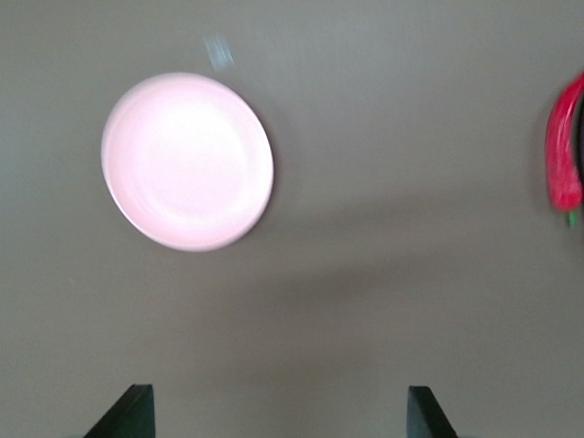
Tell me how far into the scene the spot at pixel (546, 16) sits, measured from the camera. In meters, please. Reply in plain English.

Its depth is about 0.458 m.

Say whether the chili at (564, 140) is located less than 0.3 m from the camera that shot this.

No.

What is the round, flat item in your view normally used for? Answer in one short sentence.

It is normally used for serving or holding food.

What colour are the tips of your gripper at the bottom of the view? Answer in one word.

Black

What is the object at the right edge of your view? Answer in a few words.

A red chili pepper

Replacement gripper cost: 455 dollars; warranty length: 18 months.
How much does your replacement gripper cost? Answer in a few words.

455 dollars

